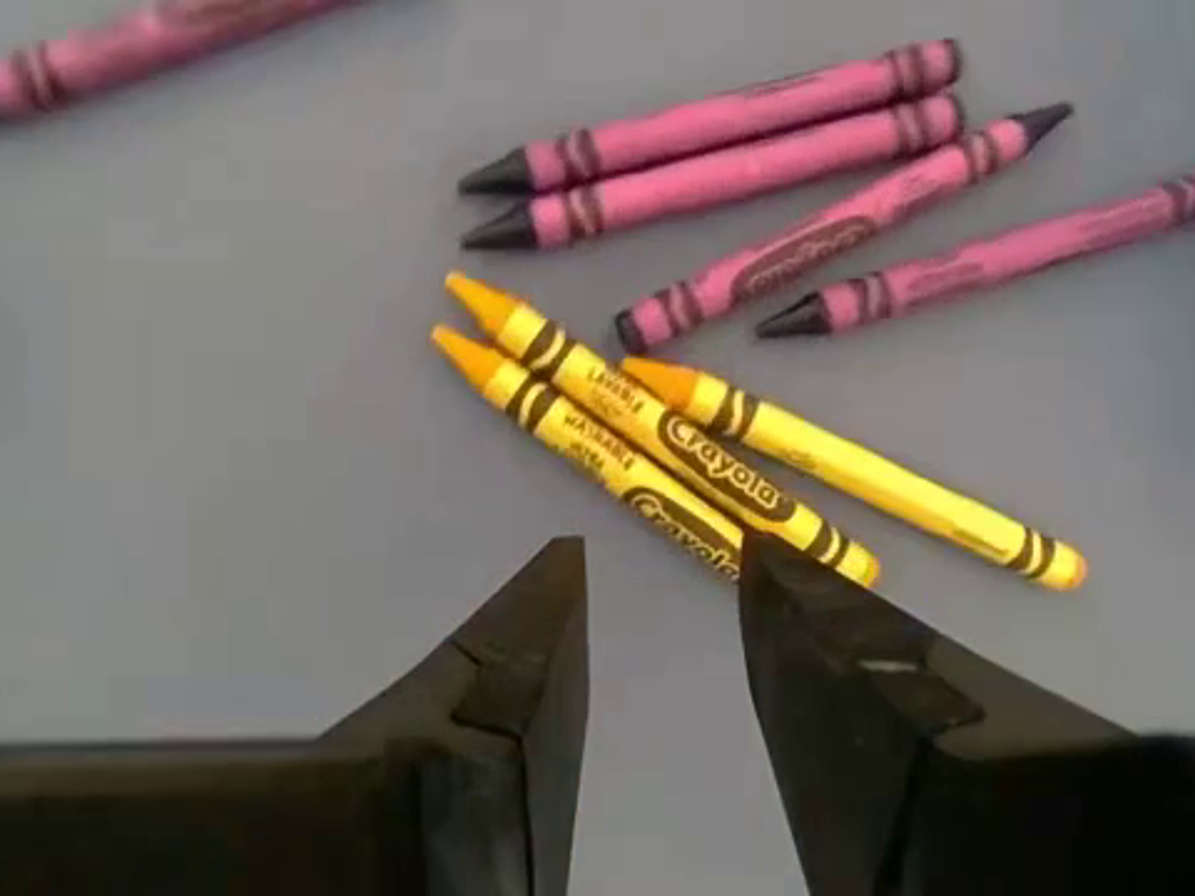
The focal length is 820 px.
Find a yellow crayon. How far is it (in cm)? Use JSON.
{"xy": [526, 334], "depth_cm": 14.3}
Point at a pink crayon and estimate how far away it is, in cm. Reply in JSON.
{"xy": [770, 262], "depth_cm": 14.5}
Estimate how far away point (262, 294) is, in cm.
14.6
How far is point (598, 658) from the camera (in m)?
0.151
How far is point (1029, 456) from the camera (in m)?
0.154
